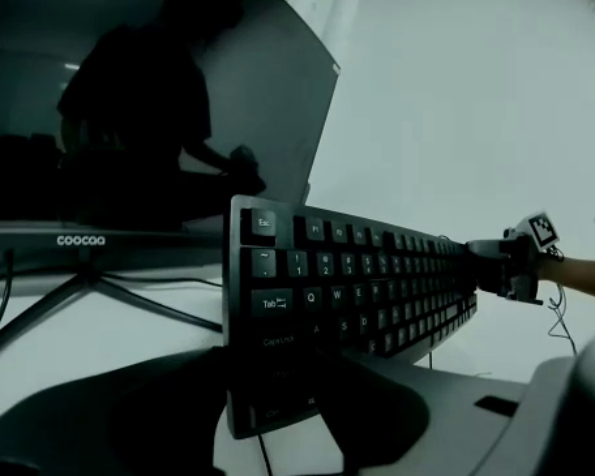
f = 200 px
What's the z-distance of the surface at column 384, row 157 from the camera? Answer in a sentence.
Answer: The camera sees the surface at column 384, row 157 at a depth of 68.6 centimeters.
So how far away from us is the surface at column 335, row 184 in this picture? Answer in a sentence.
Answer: Relative to the camera, the surface at column 335, row 184 sits at a depth of 79.8 centimeters.
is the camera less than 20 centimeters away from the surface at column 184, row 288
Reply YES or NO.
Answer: NO
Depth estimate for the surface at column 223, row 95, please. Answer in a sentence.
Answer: The distance from the camera to the surface at column 223, row 95 comes out to 18.2 centimeters.
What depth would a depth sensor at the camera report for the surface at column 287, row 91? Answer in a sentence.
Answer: The distance from the camera to the surface at column 287, row 91 is 24.7 centimeters.
